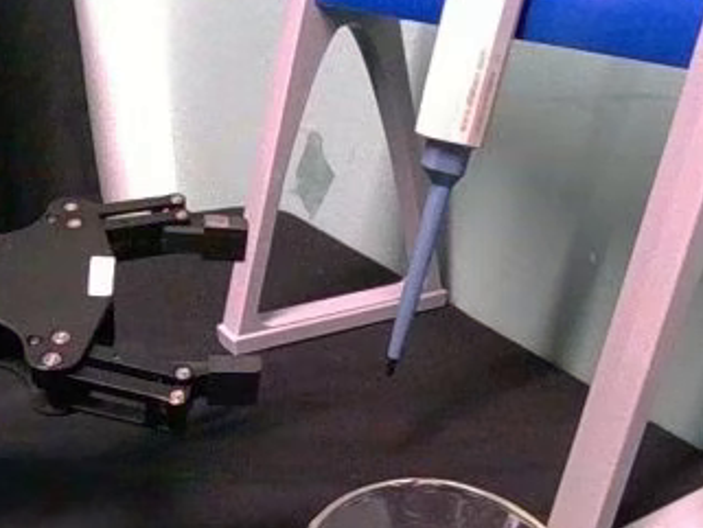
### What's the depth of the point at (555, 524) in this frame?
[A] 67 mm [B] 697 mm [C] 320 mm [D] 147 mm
C

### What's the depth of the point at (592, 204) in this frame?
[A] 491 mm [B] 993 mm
A

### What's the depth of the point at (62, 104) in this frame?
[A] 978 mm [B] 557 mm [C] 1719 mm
A

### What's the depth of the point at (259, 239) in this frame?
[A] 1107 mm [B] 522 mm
B

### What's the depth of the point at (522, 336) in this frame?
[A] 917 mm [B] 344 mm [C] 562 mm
C

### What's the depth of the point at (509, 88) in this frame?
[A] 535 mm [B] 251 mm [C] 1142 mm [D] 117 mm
A

